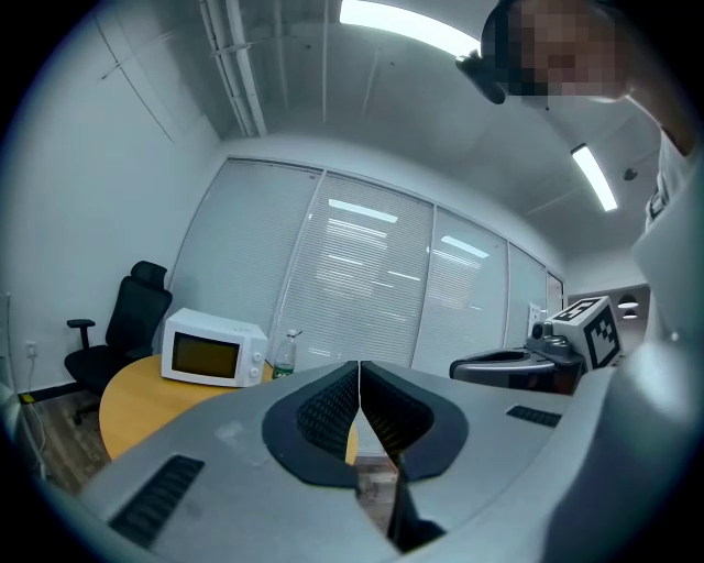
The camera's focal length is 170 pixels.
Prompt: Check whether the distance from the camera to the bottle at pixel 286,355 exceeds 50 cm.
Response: yes

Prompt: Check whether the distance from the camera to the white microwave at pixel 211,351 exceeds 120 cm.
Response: no

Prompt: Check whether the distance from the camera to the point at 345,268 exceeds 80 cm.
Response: yes

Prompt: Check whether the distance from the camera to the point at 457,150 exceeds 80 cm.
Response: yes

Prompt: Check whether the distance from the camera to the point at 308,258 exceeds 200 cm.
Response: no

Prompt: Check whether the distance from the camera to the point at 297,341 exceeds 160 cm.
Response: no

